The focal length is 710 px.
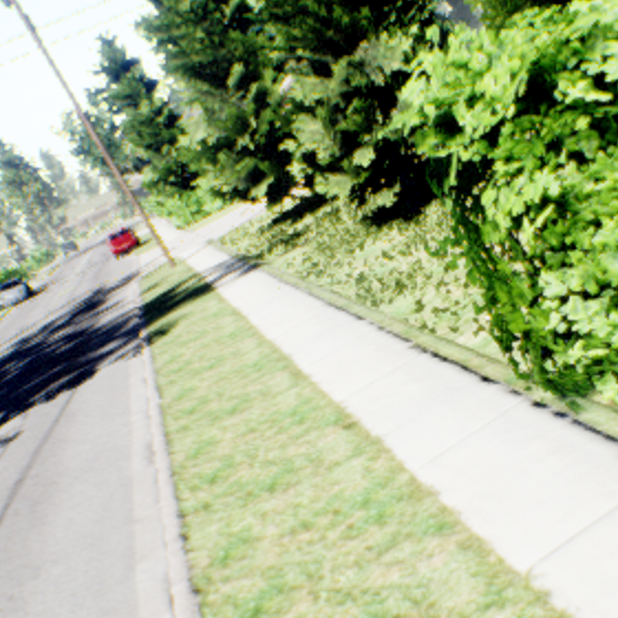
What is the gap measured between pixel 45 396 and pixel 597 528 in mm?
15013

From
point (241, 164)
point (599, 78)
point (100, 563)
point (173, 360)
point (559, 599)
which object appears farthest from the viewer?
point (241, 164)

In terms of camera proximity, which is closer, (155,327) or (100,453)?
(100,453)

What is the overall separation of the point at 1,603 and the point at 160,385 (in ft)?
16.8

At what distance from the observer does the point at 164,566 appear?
6.51m

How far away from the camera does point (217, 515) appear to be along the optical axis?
664cm

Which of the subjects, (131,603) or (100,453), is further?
(100,453)

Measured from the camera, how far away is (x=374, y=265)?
13411mm

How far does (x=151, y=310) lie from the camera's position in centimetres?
2083

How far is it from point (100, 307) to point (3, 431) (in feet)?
43.3

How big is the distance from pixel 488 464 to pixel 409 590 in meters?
1.27

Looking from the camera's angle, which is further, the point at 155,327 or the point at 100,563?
the point at 155,327

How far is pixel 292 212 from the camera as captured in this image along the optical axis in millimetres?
27566

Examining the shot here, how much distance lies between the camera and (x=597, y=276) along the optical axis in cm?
455

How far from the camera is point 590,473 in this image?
439cm

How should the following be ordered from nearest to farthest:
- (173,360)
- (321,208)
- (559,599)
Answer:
(559,599) → (173,360) → (321,208)

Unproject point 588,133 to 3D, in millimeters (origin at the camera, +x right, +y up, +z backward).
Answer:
(1812, 1126, -4442)

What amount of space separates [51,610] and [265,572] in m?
2.65

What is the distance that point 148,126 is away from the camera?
4860 cm

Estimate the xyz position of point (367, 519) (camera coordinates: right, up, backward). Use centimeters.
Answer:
(46, -162, -526)

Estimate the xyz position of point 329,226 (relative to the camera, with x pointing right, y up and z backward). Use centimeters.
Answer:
(71, 223, -2021)

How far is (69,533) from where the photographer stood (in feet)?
27.6

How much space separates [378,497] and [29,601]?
3.93 m
